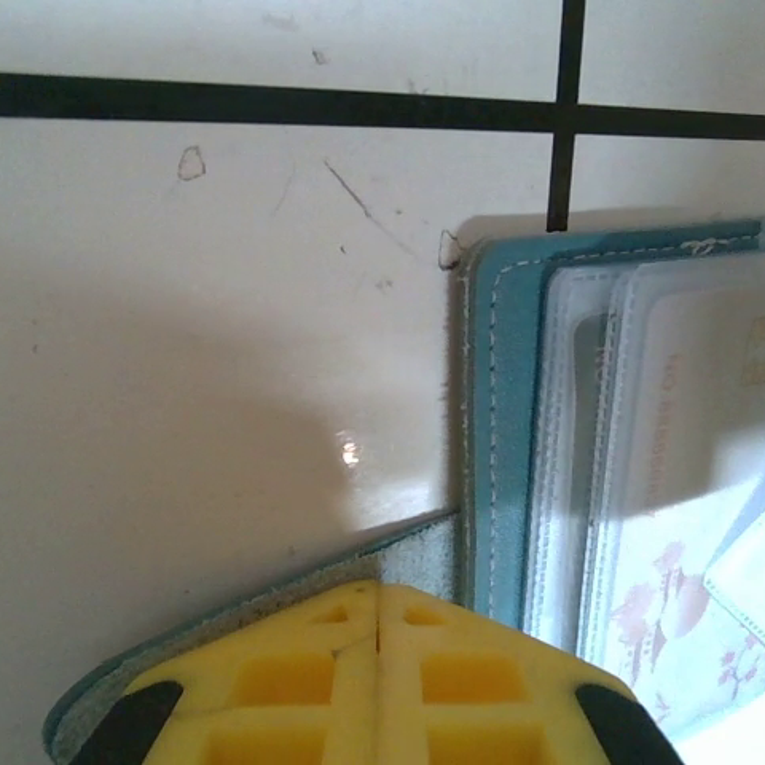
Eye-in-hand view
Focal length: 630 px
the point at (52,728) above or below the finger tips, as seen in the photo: below
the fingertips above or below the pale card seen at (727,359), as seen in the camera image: below
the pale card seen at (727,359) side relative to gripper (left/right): right
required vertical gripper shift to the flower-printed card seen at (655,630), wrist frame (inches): down 0.6
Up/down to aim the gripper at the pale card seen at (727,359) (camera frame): up
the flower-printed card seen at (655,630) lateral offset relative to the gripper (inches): right 2.0
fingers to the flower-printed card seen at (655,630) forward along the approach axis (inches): 0.5
